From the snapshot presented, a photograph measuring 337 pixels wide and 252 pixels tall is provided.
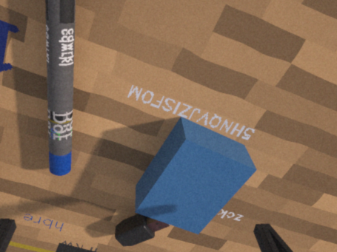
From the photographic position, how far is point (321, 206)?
0.192m

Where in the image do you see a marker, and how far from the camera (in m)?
[60,79], 0.124 m

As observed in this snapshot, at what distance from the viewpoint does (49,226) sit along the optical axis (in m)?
0.187

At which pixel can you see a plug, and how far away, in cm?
(137,230), 17.5 cm

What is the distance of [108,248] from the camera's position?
0.202 metres

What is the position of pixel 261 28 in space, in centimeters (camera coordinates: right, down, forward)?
(3.9, -4.2, 13.1)

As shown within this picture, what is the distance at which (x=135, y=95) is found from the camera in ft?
0.469

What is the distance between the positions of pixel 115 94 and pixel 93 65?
0.017 meters

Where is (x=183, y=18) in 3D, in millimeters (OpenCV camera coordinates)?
(6, -45, 126)

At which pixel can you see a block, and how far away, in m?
(193,176), 0.145 m

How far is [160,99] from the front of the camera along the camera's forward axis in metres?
0.145

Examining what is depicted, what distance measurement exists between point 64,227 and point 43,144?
6.6 centimetres

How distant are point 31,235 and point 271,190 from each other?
0.155 meters

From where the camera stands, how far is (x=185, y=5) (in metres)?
0.124

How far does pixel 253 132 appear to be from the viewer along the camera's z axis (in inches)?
6.27

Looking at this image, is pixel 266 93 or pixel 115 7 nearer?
pixel 115 7

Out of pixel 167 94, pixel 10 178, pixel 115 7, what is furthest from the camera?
pixel 10 178

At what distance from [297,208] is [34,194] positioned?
0.526 feet

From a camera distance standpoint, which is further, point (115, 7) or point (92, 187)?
point (92, 187)

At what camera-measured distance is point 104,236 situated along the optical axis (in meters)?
0.195
